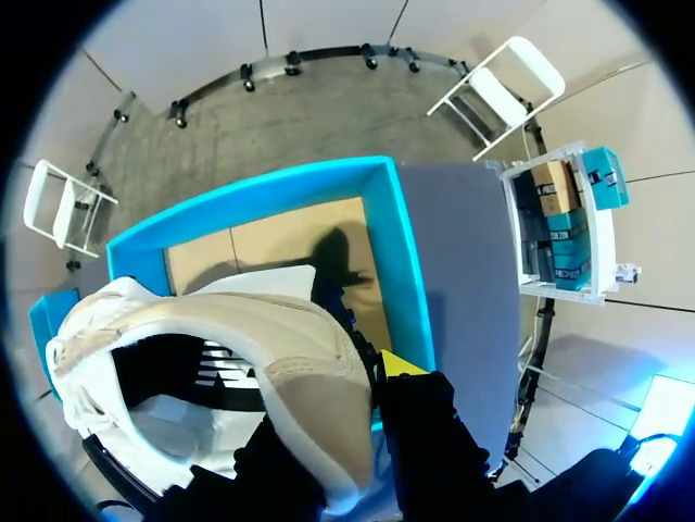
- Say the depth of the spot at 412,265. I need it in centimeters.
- Roughly 22.4 centimeters from the viewpoint.
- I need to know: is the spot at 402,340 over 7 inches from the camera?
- Yes.
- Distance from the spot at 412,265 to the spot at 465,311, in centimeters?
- About 24.4 centimeters.
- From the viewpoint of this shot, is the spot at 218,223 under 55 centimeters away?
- Yes.
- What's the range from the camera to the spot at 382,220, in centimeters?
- It's about 27.3 centimeters away.
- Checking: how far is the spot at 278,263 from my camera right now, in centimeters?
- 32.6 centimeters from the camera.
